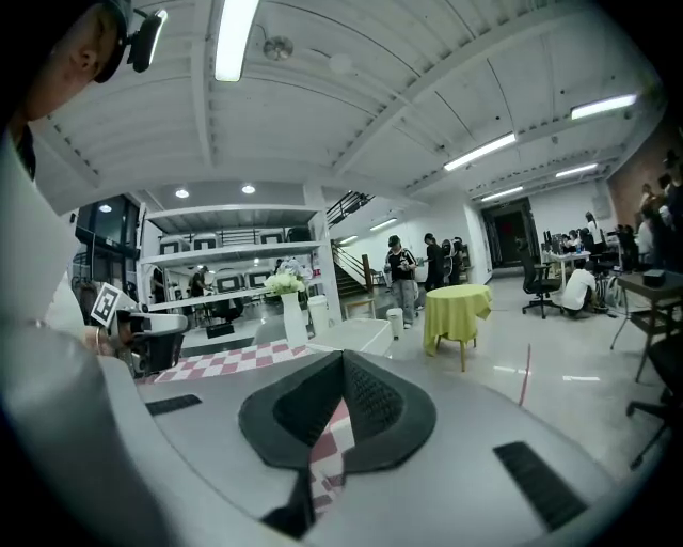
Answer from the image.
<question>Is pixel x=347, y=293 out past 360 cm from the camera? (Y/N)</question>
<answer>Y</answer>
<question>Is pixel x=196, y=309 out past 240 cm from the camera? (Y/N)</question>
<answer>Y</answer>
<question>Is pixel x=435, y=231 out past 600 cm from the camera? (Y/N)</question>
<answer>N</answer>
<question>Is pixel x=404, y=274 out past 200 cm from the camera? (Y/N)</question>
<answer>Y</answer>
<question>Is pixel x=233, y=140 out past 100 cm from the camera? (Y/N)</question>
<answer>Y</answer>
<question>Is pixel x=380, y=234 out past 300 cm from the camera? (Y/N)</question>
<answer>Y</answer>
